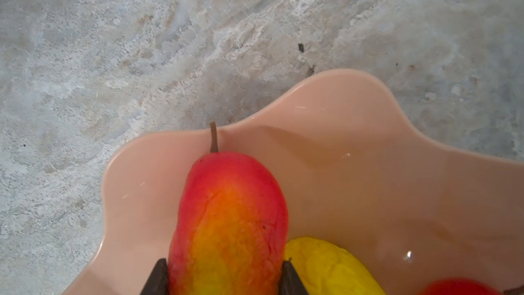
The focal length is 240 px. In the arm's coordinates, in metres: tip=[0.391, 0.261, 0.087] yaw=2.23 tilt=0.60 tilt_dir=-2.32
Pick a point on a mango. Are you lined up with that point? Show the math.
Mango: pixel (231, 205)
Spot straight below the gripper: (235, 271)
Offset right in the image: about 0.000 m
Offset up in the image: about 0.025 m
Image right, in the arm's axes = (cos(yaw), sin(yaw)) = (cos(2.23), sin(2.23)) = (-0.612, 0.790)
Image up, in the arm's axes = (-sin(yaw), cos(yaw)) = (-0.790, -0.612)
Move = offset right * image right + offset up * image up = 0.000 * (-0.612, 0.790) + 0.025 * (-0.790, -0.612) = (-0.020, -0.015) m
New position = tip + move = (0.391, 0.261) + (-0.020, -0.015) = (0.371, 0.246) m
Length of the move = sqrt((-0.020)^2 + (-0.015)^2) = 0.025 m
Lined up (within 0.02 m)? 0.025 >= 0.02, so no
